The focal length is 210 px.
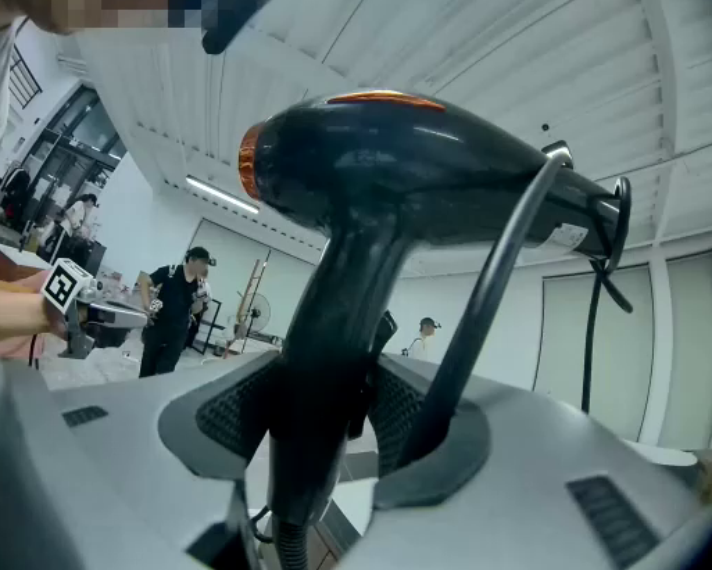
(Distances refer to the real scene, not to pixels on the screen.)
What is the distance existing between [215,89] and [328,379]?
2325 mm

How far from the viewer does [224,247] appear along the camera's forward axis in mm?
4055

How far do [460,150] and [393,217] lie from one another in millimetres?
39

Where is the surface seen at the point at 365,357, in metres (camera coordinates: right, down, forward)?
(0.004, 0.031, 0.090)

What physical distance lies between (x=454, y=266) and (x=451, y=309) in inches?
29.61

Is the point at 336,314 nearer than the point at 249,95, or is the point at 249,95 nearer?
the point at 336,314

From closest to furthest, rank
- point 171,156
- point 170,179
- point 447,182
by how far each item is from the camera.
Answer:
point 447,182, point 171,156, point 170,179

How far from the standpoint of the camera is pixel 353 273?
0.282ft

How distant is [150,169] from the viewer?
8.014ft

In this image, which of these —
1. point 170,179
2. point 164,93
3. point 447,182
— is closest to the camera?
point 447,182

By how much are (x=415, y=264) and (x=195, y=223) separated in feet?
15.669

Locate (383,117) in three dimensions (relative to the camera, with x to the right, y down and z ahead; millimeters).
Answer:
(13, -67, 69)

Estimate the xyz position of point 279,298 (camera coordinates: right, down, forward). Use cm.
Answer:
(-175.1, 34.8, 467.6)

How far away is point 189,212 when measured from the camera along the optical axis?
3580 millimetres

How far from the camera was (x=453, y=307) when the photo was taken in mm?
3626

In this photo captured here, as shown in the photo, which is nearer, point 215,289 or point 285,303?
point 215,289

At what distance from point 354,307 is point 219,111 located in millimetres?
2469

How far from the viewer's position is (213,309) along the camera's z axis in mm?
3653

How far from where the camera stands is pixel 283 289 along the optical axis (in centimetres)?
472.7

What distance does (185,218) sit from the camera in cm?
354.9

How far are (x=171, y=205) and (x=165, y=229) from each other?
0.547m

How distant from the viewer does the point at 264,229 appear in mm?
4395

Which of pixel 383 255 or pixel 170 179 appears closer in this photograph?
pixel 383 255
